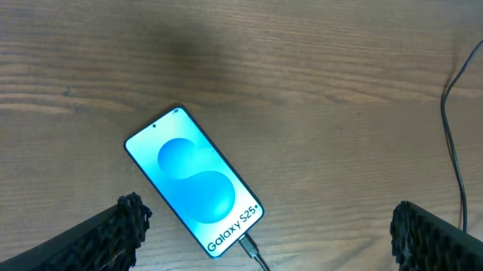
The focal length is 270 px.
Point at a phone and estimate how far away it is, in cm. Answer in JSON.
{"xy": [210, 198], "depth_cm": 28.9}
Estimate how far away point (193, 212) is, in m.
0.283
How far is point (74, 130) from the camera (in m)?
0.278
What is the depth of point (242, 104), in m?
0.337
